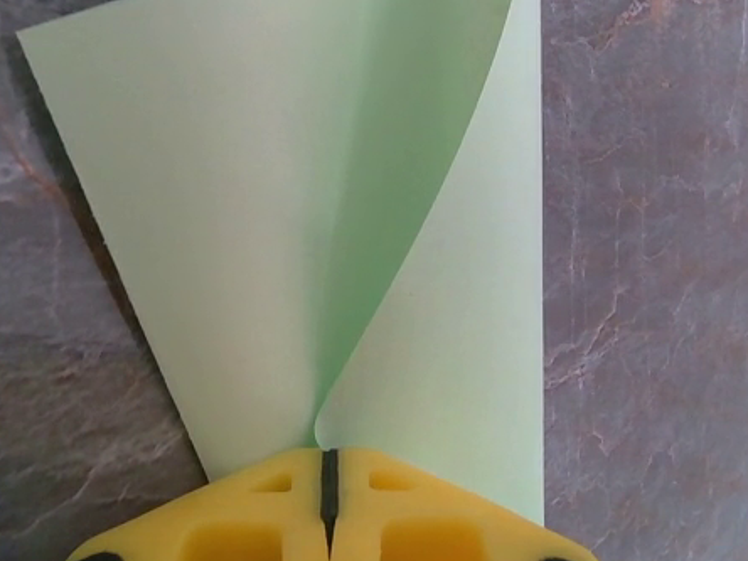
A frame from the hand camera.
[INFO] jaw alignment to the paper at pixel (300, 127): left by 0.4 centimeters, up by 4.7 centimeters
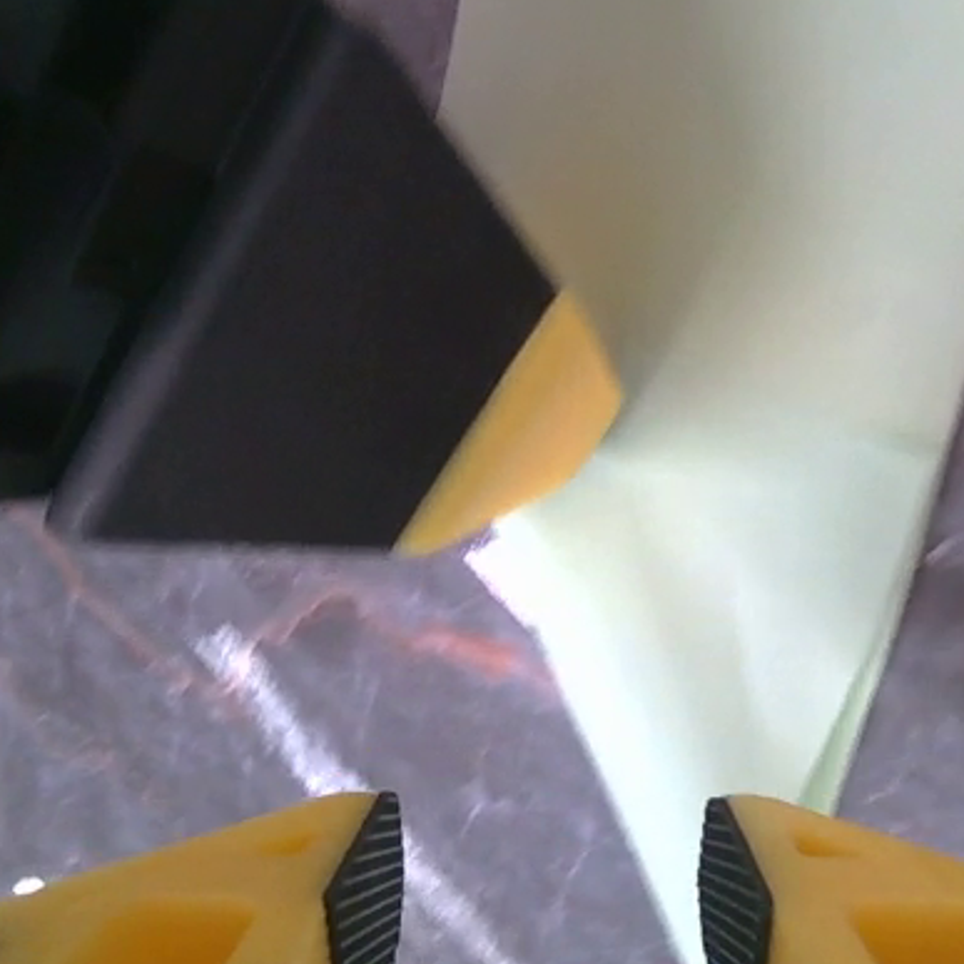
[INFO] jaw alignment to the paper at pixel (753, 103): right by 2.7 centimeters, up by 5.9 centimeters
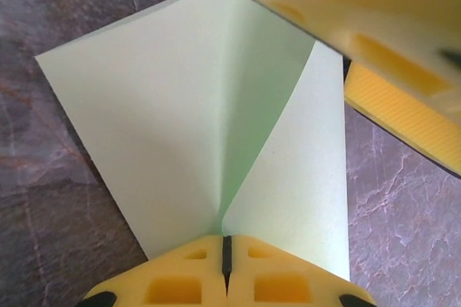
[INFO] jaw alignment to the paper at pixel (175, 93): left by 1.2 centimeters, up by 4.2 centimeters
